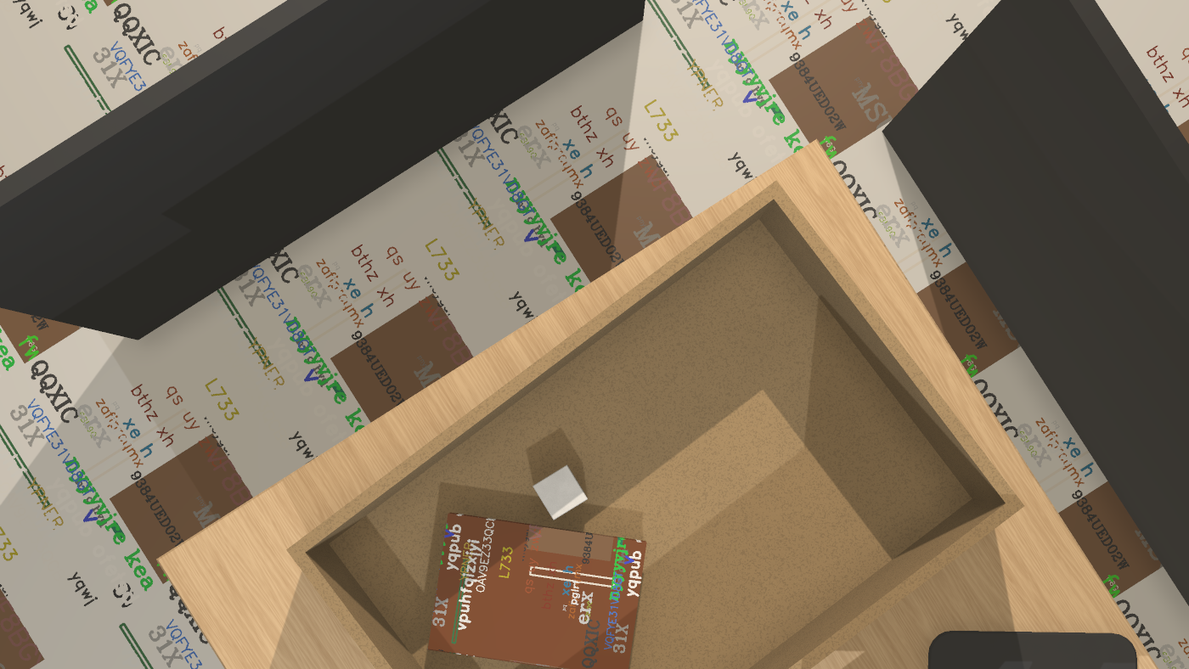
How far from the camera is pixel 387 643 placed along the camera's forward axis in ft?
8.29

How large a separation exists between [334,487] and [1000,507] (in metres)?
0.71

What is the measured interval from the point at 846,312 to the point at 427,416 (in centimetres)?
46.3

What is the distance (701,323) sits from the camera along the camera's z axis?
8.735 feet

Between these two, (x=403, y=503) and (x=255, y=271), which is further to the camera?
(x=255, y=271)

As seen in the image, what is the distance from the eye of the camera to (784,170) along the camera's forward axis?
2.67 metres

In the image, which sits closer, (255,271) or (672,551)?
(672,551)

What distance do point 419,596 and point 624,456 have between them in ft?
0.86

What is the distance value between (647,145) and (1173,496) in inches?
35.58

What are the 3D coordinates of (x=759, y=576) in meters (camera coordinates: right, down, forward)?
(0.175, 0.257, 2.650)

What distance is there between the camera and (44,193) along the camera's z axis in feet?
7.71

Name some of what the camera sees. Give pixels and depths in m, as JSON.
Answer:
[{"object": "book", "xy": [536, 594], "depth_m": 2.614}]

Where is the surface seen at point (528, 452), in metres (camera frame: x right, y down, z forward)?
(-0.070, 0.125, 2.656)

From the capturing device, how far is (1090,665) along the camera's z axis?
263.9cm

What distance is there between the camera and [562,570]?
2.62 metres

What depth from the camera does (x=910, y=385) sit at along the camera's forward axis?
2484 mm

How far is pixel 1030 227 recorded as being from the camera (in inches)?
119.65

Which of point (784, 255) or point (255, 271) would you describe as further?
point (255, 271)
